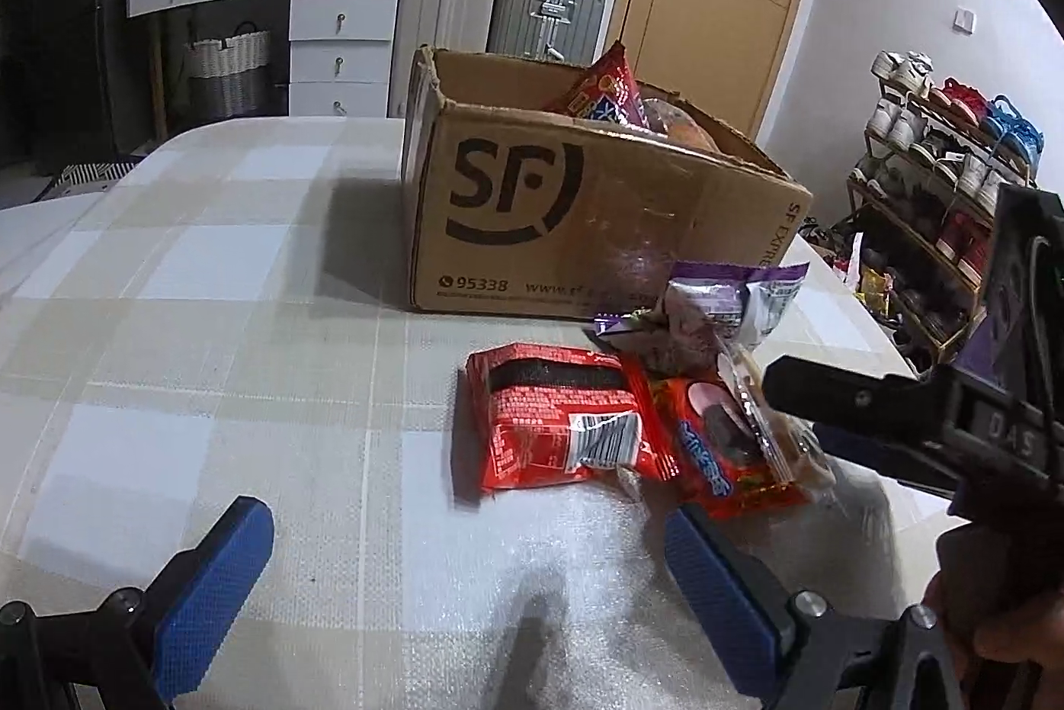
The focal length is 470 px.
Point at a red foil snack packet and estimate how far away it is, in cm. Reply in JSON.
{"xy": [559, 416], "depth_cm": 17.8}
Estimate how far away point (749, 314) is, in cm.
19.0
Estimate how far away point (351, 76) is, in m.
1.49
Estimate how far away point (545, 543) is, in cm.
16.6
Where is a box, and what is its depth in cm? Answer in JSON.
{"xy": [529, 210], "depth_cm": 21.0}
